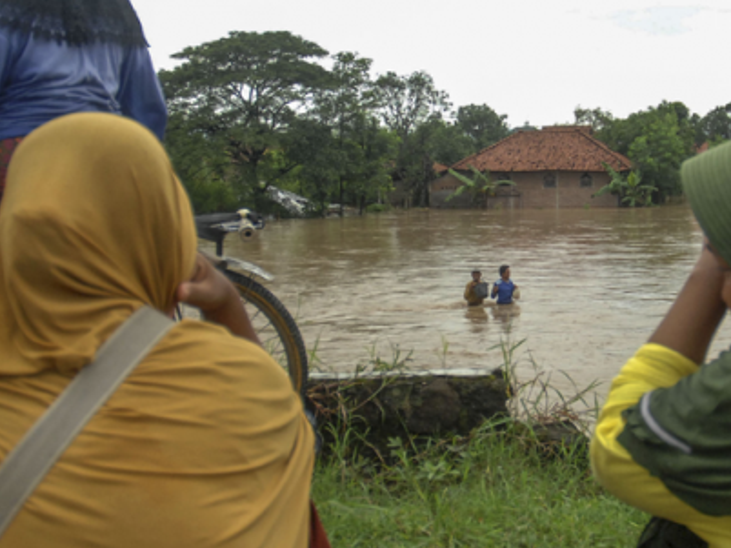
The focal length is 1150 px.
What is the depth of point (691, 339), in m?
1.755
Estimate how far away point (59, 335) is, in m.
1.602
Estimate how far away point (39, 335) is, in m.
1.602
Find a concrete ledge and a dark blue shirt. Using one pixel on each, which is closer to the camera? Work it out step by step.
Concrete ledge: at (406, 403), depth ≈ 320.0 cm
Dark blue shirt: at (39, 86), depth ≈ 244.3 cm
Comparison: 244.3 < 320.0
Answer: dark blue shirt
